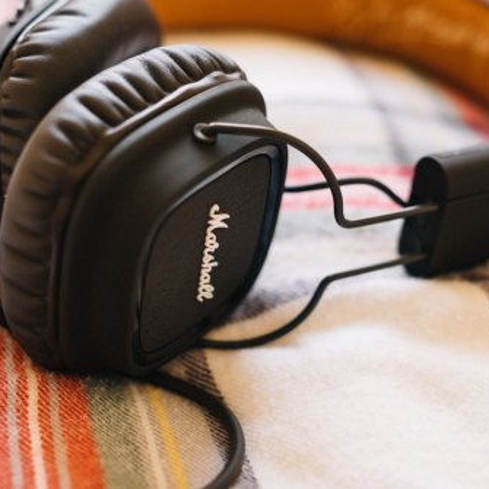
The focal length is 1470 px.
What distance is the black ear cup at (72,165) from the camera at (mm)? Digits only.
=> 320
What distance is the brown leather headband from the camera at (mm)? Digits only.
=> 530
What distance is the headband adjustment slider from the camera at (mm)? Digits only.
=> 384
What distance is the headphones at (200,149) from the camera at (mm)? Digits only.
=> 332
What distance is the surface at (298,299) from the camera at (mm)? Digits only.
=> 388
